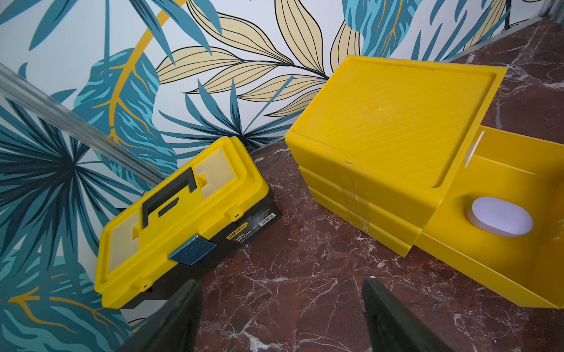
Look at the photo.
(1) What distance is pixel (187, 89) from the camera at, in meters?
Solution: 0.484 m
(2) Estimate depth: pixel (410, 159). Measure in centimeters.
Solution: 21.4 cm
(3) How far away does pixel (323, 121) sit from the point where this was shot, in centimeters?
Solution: 28.7 cm
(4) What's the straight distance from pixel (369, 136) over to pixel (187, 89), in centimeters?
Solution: 44.3 cm
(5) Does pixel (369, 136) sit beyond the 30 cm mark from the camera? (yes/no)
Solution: No
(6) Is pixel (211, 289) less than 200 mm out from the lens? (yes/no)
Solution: No
